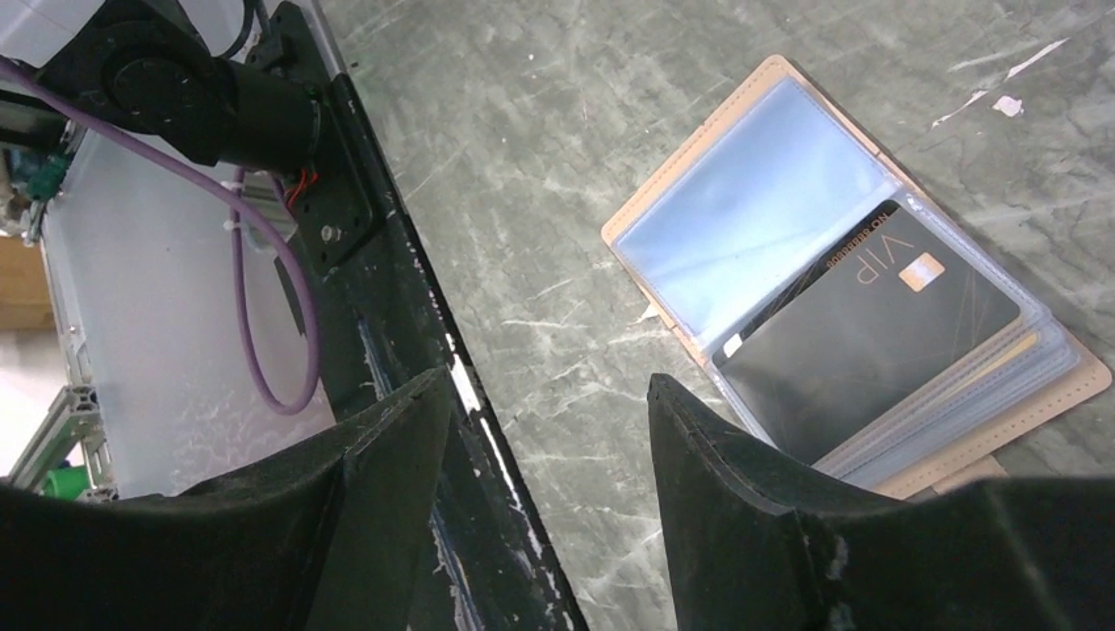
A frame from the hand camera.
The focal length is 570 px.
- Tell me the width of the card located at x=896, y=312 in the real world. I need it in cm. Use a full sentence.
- For the card located at x=896, y=312, the width is 5.0 cm.
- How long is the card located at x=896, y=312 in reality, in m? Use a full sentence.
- Taking its longest dimension, the card located at x=896, y=312 measures about 0.084 m.
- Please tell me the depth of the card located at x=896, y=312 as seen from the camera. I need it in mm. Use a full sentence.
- The depth of the card located at x=896, y=312 is 186 mm.
